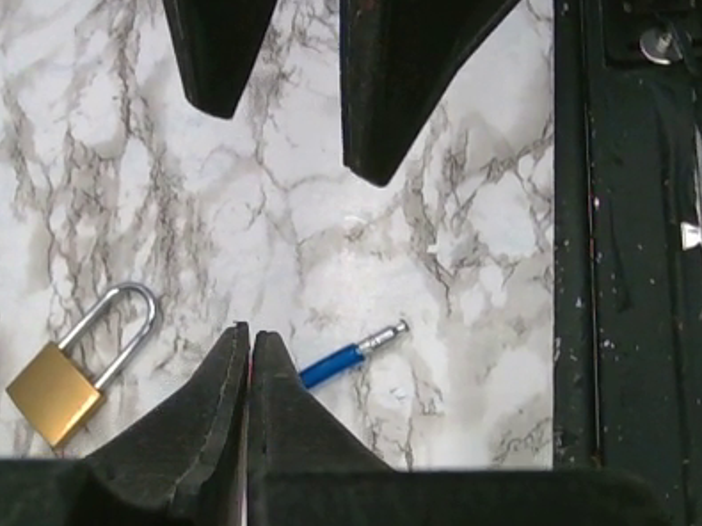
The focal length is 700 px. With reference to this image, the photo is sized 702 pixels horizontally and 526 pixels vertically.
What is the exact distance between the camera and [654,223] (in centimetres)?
43.7

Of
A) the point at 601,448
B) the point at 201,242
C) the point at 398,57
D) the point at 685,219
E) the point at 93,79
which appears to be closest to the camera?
the point at 398,57

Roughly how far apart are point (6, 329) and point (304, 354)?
218 mm

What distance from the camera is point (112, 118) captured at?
0.518 m

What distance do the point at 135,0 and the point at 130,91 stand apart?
88 mm

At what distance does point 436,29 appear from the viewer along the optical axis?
0.127 meters

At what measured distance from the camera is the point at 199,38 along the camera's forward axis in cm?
14.9

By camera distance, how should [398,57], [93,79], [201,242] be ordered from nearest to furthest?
[398,57]
[201,242]
[93,79]

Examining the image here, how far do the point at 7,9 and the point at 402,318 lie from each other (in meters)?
0.437

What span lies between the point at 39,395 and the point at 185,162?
189 mm

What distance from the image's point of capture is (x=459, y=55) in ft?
0.450

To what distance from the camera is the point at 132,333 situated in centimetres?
45.8

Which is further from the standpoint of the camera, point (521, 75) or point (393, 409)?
point (521, 75)

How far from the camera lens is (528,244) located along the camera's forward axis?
44.2 cm

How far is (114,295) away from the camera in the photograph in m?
0.464

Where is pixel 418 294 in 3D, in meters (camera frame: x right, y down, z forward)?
(0.041, 0.019, 0.441)

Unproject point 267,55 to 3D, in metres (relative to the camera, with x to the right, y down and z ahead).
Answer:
(-0.063, -0.155, 0.518)

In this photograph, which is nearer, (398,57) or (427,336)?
(398,57)

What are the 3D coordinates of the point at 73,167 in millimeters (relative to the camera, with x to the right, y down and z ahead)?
(-210, -72, 508)

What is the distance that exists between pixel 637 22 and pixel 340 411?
320 mm

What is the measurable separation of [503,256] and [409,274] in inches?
2.30

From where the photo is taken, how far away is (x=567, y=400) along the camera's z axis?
16.18 inches

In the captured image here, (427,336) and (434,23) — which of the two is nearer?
(434,23)
